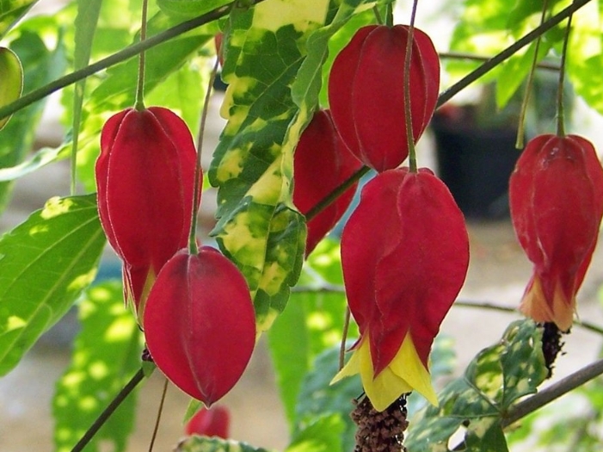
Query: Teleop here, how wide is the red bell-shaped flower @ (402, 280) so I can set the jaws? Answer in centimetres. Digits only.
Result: 2.2
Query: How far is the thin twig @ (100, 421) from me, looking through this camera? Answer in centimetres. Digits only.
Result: 30.5
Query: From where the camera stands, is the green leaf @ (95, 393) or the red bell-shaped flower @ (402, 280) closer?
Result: red bell-shaped flower
